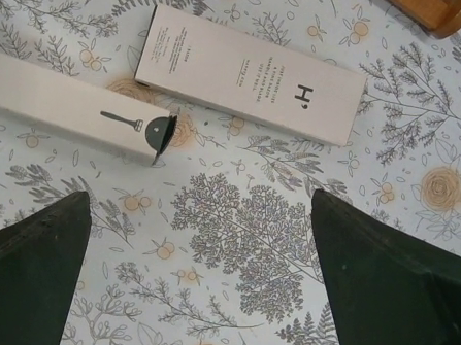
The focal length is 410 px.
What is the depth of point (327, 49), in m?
0.334
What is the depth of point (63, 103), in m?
0.253
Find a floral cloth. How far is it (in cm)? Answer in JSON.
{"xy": [200, 296], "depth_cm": 33.0}
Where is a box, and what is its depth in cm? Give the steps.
Position in the image: (196, 59)
Endpoints: (146, 42), (354, 115)
Size in pixels = sqrt((354 - 146)^2 + (115 - 42)^2) = 220 px
Actual size: about 16.2 cm
Depth = focal length * actual size / size in pixels = 410 * 16.2 / 220 = 30.2 cm
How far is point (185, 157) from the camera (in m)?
0.323
